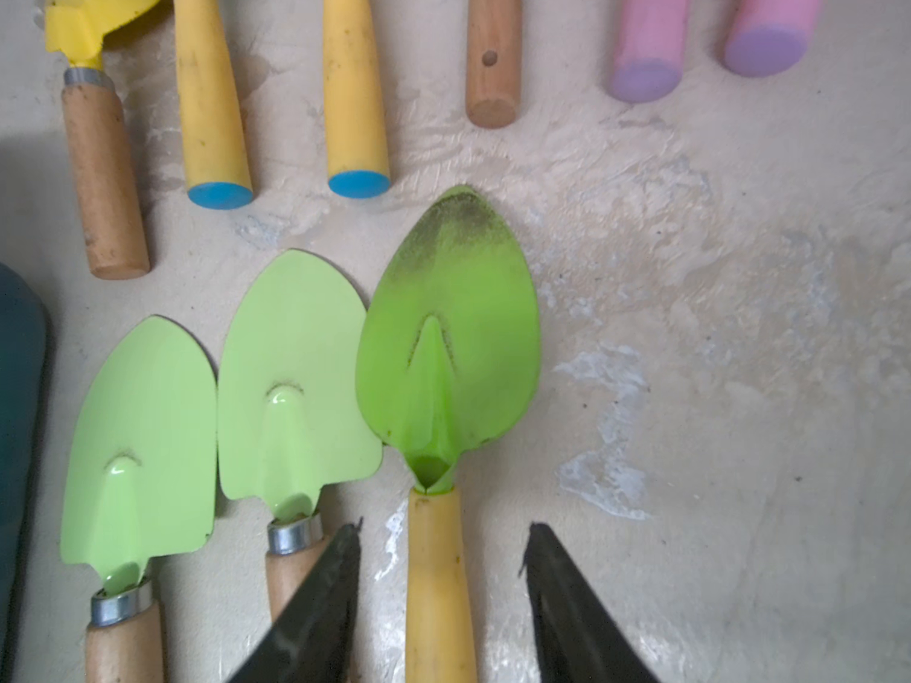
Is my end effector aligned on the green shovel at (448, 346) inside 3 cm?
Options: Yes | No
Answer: Yes
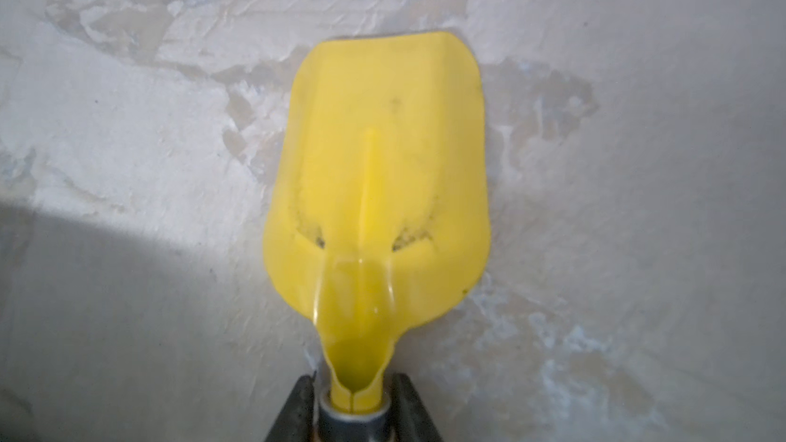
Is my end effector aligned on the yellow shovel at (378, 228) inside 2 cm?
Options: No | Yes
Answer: No
